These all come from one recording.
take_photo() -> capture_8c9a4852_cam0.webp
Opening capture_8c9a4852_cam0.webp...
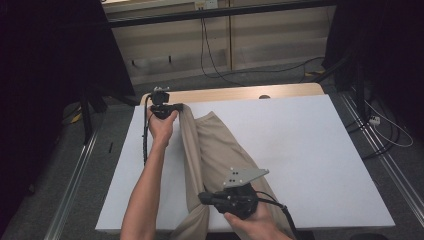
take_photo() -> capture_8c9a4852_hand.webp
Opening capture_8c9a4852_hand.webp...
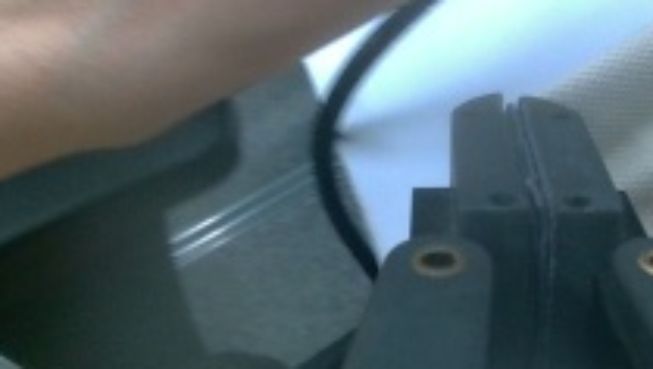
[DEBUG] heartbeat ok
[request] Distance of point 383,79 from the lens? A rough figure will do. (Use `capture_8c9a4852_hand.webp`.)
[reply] 345 millimetres.
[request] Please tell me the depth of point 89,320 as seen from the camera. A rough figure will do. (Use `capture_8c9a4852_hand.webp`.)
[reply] 353 millimetres.
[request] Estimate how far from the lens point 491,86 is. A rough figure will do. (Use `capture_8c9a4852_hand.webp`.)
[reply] 311 millimetres.
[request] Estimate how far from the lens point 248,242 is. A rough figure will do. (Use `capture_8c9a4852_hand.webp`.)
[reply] 1420 millimetres.
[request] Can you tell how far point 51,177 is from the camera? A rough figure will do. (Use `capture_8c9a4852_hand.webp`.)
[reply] 307 millimetres.
